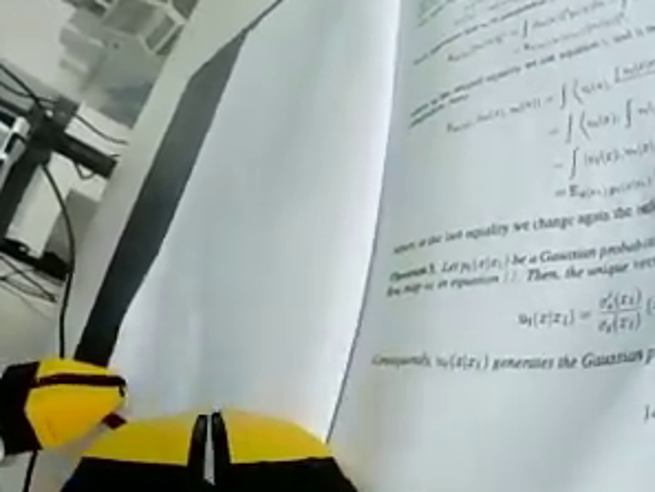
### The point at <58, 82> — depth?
349.1 cm.

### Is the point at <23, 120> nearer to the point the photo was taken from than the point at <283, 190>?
No.

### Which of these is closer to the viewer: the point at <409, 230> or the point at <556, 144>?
The point at <556, 144>.

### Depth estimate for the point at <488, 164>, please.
11.0 cm.

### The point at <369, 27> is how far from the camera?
18.7 cm.

